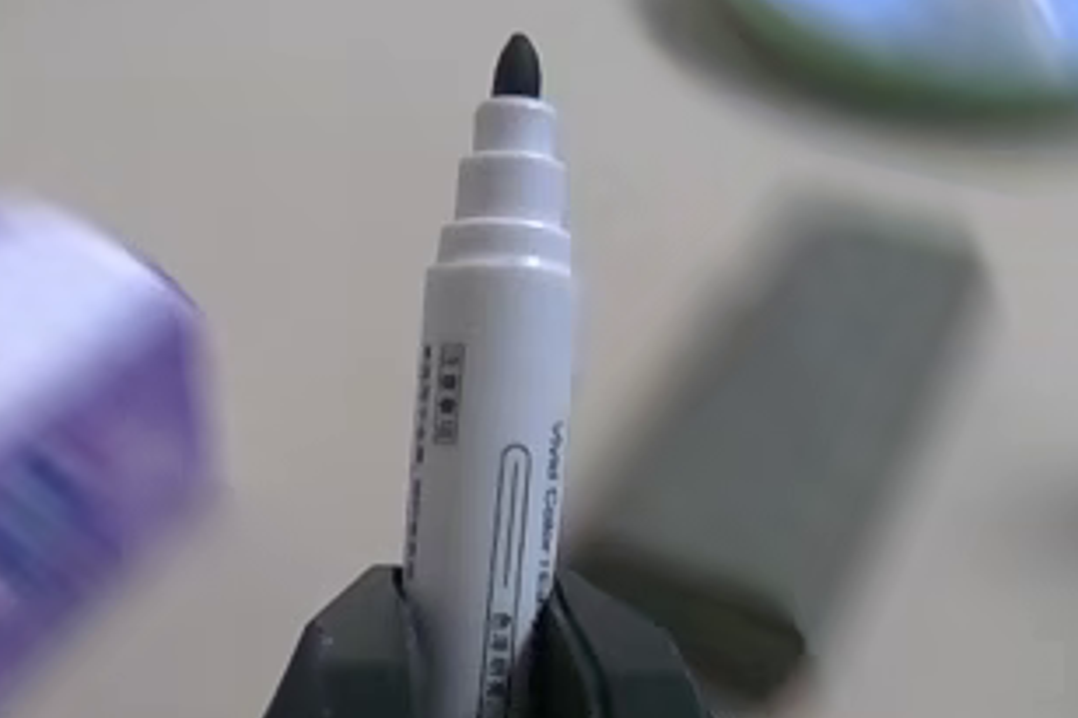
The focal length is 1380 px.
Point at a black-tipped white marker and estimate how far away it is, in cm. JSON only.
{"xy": [477, 548], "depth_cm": 11.6}
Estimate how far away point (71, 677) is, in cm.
29.6
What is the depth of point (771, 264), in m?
0.351
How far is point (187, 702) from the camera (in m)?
0.292
